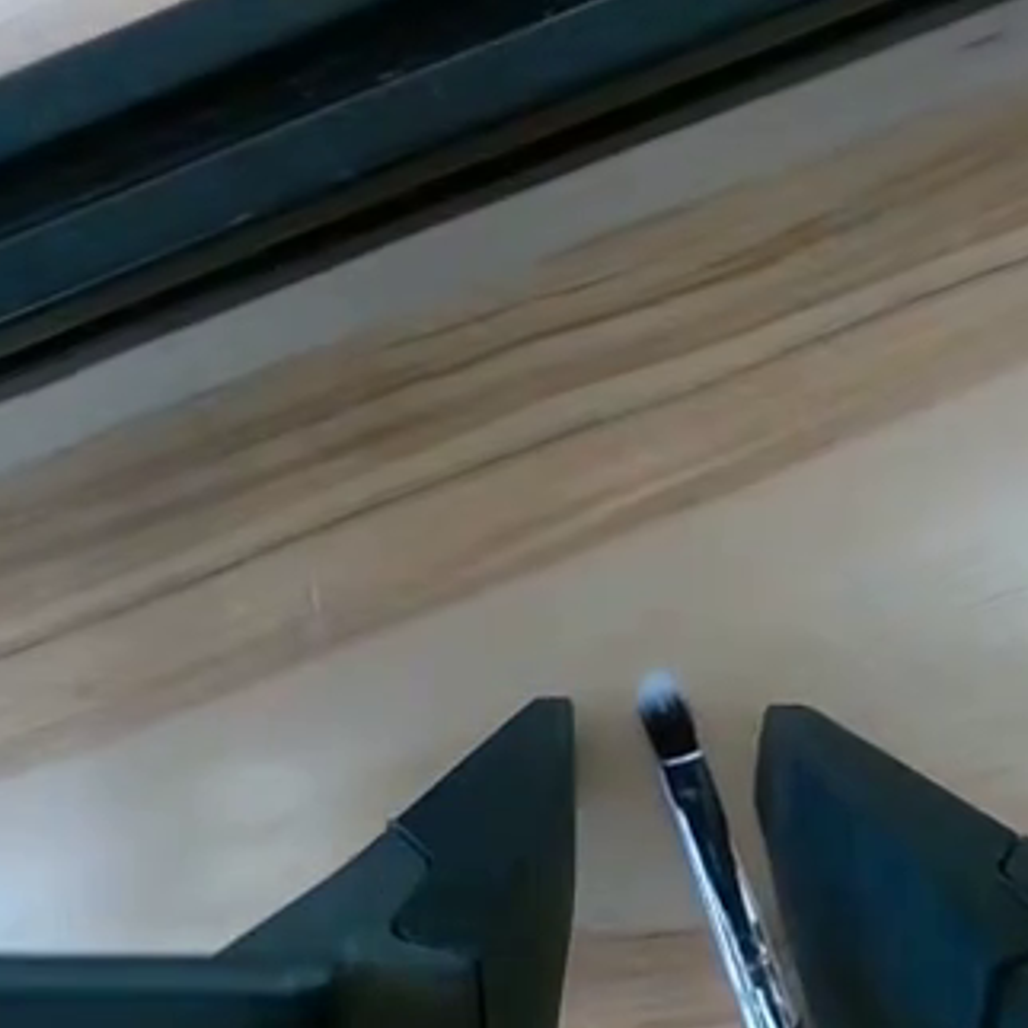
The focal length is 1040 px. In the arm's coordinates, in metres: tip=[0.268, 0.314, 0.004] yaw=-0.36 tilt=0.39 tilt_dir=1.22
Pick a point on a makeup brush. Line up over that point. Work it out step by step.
Makeup brush: pixel (707, 860)
Spot straight below the gripper: (690, 756)
Error right in the picture ≈ 0.000 m
Error up in the picture ≈ -0.009 m
Picture right, in the arm's axes = (cos(yaw), sin(yaw)) = (cos(-0.36), sin(-0.36)) = (0.936, -0.352)
Picture up, in the arm's axes = (-sin(yaw), cos(yaw)) = (0.352, 0.936)
Move = error right × picture right + error up × picture up = 0.000 × (0.936, -0.352) + (-0.009) × (0.352, 0.936) = (-0.003, -0.008) m
Target = tip + move = (0.268, 0.314) + (-0.003, -0.008) = (0.265, 0.306) m
Distance to move = √((-0.003)² + (-0.008)²) = 0.009 m
Lined up before moving (within 0.02 m)? 0.009 < 0.02, so yes
